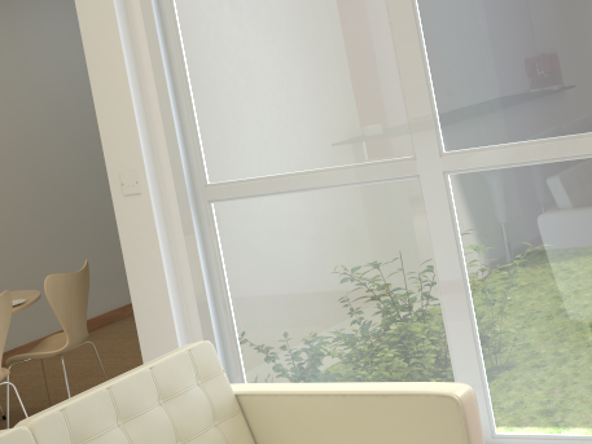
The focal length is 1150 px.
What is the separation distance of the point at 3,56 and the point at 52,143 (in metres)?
0.82

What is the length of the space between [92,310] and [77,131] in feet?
4.85

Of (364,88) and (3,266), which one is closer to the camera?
(364,88)

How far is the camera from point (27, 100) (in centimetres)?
914

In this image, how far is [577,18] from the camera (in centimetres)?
441

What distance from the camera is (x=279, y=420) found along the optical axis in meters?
3.66

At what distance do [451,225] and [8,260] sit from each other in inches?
193

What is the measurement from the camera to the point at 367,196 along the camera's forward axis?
511cm

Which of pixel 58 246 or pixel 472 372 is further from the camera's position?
pixel 58 246

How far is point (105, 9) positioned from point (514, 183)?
86.4 inches

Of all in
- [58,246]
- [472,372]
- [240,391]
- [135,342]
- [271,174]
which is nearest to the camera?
[240,391]

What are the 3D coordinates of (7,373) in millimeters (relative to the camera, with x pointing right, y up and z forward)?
(-1499, -778, 6090)

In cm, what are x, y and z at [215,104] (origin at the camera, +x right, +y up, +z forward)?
(-39, 57, 548)

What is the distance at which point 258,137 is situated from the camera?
5378 mm

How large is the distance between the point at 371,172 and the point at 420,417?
1.86m

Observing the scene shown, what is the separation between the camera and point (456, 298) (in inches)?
195

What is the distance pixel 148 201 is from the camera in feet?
18.5

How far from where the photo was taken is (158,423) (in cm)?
345

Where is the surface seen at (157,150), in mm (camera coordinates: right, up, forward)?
(-683, 352, 5655)

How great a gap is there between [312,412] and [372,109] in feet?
5.92

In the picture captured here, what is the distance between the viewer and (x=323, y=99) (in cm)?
513

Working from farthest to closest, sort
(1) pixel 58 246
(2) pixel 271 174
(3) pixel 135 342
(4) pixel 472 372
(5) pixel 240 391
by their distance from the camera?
(1) pixel 58 246 → (3) pixel 135 342 → (2) pixel 271 174 → (4) pixel 472 372 → (5) pixel 240 391

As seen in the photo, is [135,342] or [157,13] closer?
[157,13]
